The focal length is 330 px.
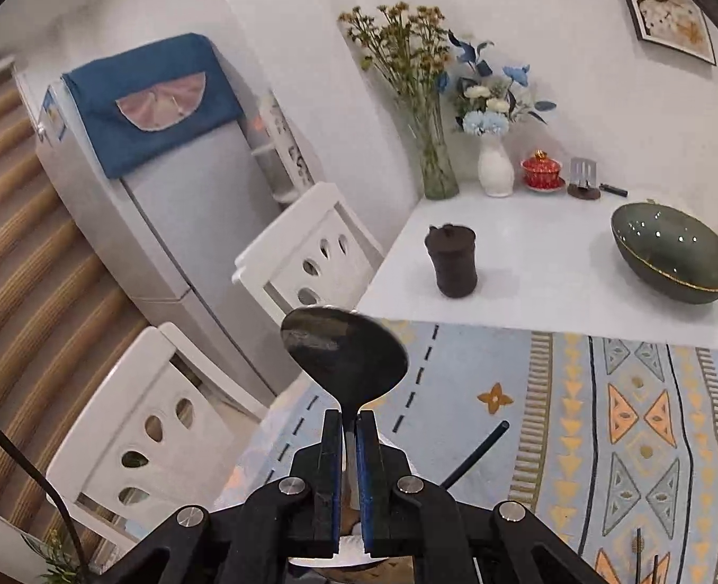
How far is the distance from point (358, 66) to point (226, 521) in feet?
2.618

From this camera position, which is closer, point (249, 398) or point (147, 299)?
point (249, 398)

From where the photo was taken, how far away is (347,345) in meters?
0.113

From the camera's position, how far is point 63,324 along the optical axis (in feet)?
3.055

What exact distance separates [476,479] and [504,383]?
0.423 ft

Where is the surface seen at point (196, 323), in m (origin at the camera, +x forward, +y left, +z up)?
(0.930, 0.511, -0.088)

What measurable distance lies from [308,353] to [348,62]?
0.730m

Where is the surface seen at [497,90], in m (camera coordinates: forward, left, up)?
(0.623, -0.334, 0.493)

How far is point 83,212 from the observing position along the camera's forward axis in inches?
31.18

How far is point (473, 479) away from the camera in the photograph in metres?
0.272

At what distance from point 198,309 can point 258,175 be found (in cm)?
51.1

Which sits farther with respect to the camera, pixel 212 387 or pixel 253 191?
pixel 253 191

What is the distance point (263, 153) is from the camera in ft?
3.176

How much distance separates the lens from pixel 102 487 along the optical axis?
307mm

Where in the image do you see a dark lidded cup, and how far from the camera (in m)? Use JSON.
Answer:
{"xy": [451, 262], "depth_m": 0.467}

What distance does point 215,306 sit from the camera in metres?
0.974

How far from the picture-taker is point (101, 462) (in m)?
0.318

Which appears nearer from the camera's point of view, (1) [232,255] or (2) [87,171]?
(2) [87,171]

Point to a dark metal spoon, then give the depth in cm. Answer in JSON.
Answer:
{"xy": [344, 354], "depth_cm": 11.3}

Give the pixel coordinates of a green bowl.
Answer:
[673,254]
